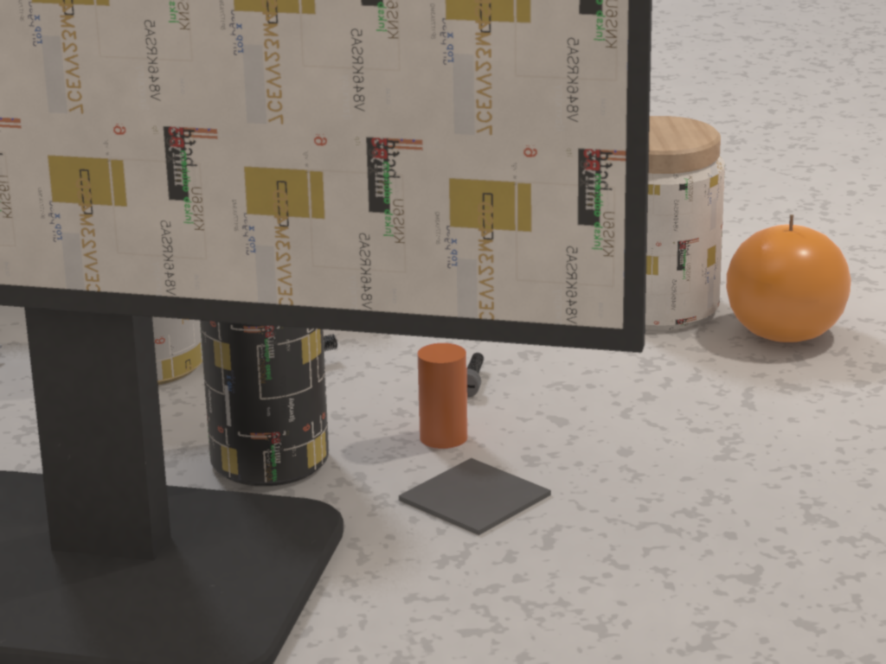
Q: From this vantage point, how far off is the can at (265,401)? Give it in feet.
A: approx. 3.6ft
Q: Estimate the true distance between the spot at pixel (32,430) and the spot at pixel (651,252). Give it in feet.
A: approx. 1.3ft
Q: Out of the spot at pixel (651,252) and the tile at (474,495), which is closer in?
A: the tile at (474,495)
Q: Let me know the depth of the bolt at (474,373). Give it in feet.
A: approx. 4.0ft
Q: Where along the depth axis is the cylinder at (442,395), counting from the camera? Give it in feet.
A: approx. 3.8ft
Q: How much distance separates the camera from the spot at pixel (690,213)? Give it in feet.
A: approx. 4.2ft
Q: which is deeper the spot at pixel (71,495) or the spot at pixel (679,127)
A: the spot at pixel (679,127)
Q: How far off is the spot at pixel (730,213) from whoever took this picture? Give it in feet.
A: approx. 4.9ft
